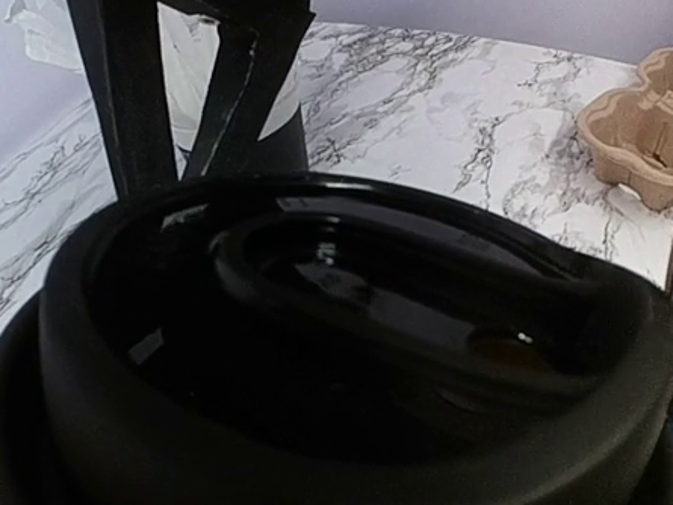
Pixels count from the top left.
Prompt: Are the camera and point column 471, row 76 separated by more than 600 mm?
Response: no

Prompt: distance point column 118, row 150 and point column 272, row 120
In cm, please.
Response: 19.1 cm

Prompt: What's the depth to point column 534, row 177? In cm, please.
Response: 35.1 cm

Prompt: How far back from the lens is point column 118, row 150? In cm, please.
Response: 8.5 cm

